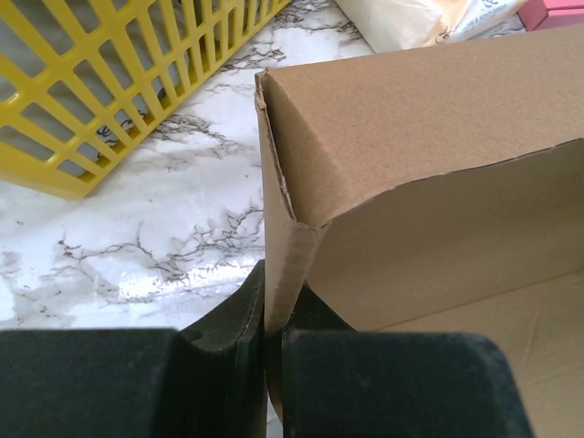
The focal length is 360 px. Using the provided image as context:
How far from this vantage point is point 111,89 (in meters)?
0.192

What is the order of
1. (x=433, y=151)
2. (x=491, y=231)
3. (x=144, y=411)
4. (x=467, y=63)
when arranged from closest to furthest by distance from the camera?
(x=144, y=411)
(x=433, y=151)
(x=467, y=63)
(x=491, y=231)

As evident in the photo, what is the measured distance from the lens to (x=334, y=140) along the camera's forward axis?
0.079m

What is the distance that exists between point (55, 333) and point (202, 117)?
0.268 m

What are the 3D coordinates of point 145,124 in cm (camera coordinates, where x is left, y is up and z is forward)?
(10.3, 6.8, 24.6)

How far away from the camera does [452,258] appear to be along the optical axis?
7.56 inches

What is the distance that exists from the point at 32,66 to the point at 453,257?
0.709ft

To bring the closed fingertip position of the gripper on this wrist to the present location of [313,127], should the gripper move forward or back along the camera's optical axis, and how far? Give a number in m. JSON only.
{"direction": "back", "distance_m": 0.066}

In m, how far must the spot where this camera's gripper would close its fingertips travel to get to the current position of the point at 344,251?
0.036

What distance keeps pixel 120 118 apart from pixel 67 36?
0.072m

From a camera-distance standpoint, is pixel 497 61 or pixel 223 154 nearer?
pixel 497 61

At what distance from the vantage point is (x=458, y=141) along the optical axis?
7.8cm

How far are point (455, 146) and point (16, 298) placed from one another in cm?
28.3

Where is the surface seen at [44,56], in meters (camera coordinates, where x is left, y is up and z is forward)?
(0.102, 0.068, 0.144)

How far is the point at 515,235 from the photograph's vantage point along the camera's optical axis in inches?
7.51

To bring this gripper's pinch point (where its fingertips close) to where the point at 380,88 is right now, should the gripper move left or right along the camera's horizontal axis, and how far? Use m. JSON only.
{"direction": "right", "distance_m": 0.030}

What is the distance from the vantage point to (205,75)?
0.876 feet

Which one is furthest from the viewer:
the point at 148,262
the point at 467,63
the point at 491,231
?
the point at 148,262

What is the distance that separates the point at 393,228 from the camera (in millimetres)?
164

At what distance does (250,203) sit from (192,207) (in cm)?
4.3

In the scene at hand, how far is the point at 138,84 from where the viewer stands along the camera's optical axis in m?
0.207

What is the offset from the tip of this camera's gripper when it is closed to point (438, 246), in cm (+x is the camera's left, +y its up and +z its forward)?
(-8.0, 0.7, 3.3)

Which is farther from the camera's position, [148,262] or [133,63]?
[148,262]

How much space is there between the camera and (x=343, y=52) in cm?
30.4

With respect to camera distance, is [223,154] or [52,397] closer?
[52,397]

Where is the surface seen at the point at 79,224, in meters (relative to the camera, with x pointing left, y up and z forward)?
(0.153, 0.000, 0.253)

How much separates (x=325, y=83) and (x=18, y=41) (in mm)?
124
